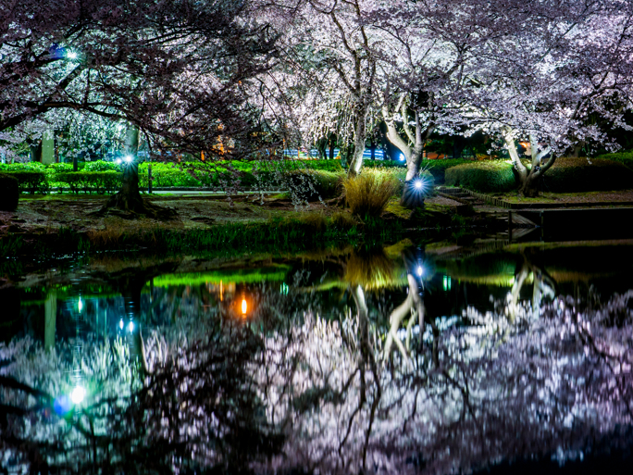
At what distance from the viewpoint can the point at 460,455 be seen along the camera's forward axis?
393 cm

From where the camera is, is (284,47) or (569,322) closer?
(569,322)

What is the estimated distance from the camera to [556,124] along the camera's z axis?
24.3 meters

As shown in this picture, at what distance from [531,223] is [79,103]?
13.7m

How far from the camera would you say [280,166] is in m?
17.5

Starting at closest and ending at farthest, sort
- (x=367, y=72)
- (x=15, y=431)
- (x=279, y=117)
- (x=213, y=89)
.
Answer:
1. (x=15, y=431)
2. (x=213, y=89)
3. (x=279, y=117)
4. (x=367, y=72)

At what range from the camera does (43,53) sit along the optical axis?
42.3 feet

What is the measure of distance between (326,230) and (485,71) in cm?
771

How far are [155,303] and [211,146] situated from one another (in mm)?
5369

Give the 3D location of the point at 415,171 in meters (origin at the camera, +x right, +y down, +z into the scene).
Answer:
(2.87, -1.92, 21.60)

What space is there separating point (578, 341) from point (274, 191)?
18.2 m

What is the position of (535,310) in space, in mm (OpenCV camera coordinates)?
(2353, 787, 7953)

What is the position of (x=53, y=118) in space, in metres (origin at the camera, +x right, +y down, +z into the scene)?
(-6.77, -3.08, 19.53)

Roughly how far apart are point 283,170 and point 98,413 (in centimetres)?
1289

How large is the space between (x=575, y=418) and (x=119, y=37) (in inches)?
410

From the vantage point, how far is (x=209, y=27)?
43.8 ft

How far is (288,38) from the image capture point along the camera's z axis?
21.2 meters

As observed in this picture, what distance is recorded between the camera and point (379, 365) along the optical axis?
5737mm

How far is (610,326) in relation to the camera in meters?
6.95

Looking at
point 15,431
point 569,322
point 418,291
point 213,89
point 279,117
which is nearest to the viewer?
point 15,431

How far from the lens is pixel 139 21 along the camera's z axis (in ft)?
42.0

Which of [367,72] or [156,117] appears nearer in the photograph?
[156,117]

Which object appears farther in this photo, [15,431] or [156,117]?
[156,117]
